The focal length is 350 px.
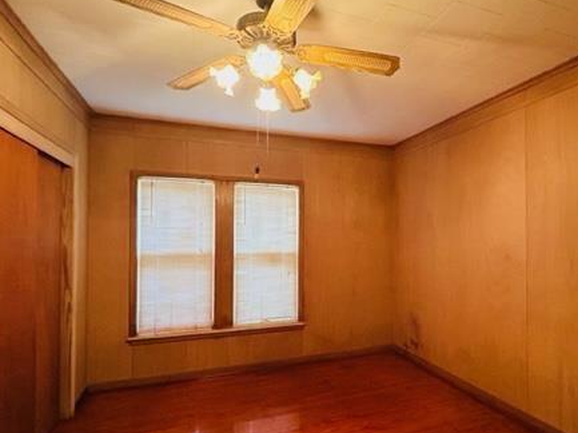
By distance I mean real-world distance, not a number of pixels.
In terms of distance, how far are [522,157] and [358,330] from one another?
8.34 ft

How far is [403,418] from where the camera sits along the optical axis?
2.54 m

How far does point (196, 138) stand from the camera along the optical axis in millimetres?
3695

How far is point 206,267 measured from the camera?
144 inches

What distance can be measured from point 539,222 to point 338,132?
2.17 metres

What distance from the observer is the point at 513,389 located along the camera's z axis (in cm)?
244

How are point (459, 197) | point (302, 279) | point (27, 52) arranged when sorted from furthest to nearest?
point (302, 279)
point (459, 197)
point (27, 52)

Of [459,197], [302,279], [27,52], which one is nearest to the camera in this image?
[27,52]

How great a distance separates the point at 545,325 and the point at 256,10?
8.79 ft

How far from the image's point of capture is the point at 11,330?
208 cm

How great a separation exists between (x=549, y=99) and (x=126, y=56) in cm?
281

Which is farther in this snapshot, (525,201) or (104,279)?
(104,279)

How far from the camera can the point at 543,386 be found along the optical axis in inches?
86.6

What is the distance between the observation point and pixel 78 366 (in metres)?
3.07

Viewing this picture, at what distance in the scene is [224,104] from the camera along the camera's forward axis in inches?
124

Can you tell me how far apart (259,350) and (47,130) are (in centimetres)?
262

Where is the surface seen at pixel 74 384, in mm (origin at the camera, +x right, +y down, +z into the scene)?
(-1668, 1339, 2924)

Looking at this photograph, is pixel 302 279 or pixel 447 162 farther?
pixel 302 279

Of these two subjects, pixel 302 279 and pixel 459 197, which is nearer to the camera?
pixel 459 197

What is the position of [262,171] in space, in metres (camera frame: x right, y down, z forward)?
(-0.25, -0.46, 3.84)

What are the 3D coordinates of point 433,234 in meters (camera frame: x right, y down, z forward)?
(1.51, 0.19, 3.46)

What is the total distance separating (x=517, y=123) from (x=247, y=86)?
2.07m

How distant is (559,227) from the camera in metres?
2.15
